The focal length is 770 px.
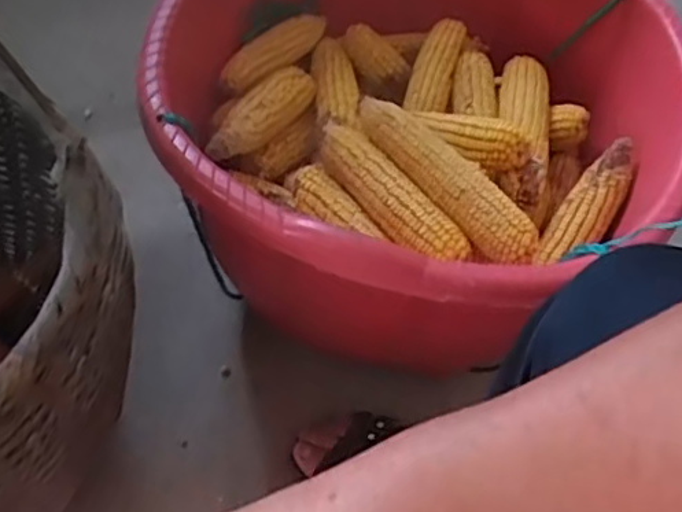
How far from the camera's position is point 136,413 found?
2.458 feet

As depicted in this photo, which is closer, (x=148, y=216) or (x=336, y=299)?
(x=336, y=299)

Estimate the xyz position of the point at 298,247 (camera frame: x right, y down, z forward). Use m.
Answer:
(-0.030, -0.006, 0.541)

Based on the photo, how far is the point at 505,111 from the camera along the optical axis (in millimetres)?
800

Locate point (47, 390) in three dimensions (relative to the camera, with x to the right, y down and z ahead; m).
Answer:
(-0.176, 0.081, 0.460)

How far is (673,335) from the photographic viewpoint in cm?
24.0

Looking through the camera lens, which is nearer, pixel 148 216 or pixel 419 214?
pixel 419 214

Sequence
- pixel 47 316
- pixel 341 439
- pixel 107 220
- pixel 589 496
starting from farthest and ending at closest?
pixel 341 439 > pixel 107 220 > pixel 47 316 > pixel 589 496

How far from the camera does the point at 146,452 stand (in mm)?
735

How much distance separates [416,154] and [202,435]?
34.2 cm

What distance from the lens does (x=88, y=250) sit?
49.9cm

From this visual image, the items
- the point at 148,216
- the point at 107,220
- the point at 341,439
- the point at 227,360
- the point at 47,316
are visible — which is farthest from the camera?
the point at 148,216

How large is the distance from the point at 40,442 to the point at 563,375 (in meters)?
0.347

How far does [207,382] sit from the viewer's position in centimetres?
78.0

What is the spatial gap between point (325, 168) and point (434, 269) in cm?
20.8

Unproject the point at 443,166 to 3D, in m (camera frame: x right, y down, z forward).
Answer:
(0.087, -0.076, 0.650)

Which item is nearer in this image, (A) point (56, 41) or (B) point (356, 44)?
(B) point (356, 44)

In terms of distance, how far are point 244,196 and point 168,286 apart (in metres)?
0.310

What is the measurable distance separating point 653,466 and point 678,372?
0.096ft

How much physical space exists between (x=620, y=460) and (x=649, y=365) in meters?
0.032

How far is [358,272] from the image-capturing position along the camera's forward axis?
21.00 inches

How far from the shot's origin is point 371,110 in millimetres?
685

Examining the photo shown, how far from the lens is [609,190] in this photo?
27.64 inches
